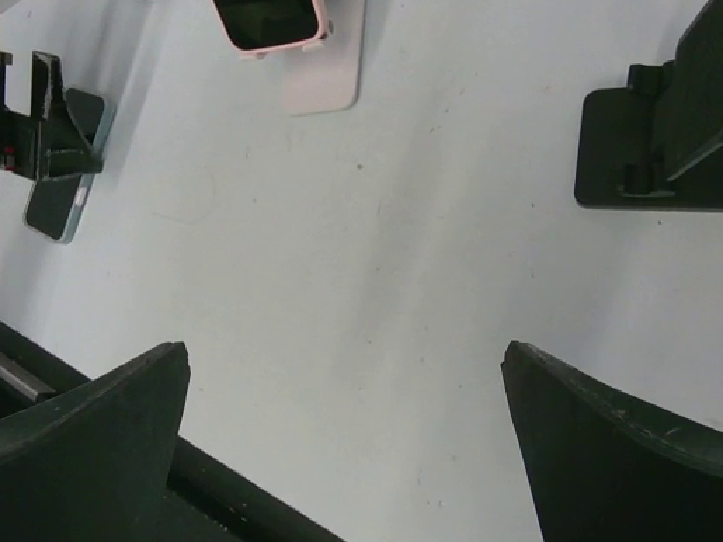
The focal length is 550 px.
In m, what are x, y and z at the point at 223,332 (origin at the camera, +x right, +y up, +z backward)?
(-0.110, -0.049, -0.434)

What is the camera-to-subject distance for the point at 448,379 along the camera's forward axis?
1.148ft

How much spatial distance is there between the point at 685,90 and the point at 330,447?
0.294 metres

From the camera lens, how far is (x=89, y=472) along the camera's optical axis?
9.1 cm

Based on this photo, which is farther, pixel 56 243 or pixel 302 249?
pixel 56 243

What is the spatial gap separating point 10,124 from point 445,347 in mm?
385

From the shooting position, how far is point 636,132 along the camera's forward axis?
308 millimetres

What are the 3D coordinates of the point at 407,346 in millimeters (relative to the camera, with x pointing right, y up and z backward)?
(31, -50, -365)

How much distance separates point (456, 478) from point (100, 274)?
0.370m

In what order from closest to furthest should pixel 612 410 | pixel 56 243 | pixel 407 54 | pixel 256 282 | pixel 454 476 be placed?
pixel 612 410, pixel 454 476, pixel 407 54, pixel 256 282, pixel 56 243

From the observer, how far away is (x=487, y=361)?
0.340 meters

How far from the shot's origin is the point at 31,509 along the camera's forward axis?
2.93 inches

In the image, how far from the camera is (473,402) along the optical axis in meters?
0.341

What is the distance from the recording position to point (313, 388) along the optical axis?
39.3 cm

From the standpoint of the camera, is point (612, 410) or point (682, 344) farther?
point (682, 344)

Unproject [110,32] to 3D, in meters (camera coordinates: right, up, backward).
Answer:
(-0.251, 0.237, -0.545)

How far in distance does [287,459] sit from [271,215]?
18.4cm

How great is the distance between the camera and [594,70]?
1.098 feet

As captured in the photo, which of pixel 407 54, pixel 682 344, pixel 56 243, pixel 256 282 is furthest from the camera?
pixel 56 243

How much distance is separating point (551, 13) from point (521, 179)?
10.7 centimetres

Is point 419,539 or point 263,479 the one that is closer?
point 419,539

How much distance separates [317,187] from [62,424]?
0.338 m

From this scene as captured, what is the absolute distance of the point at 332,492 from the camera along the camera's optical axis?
0.376 meters
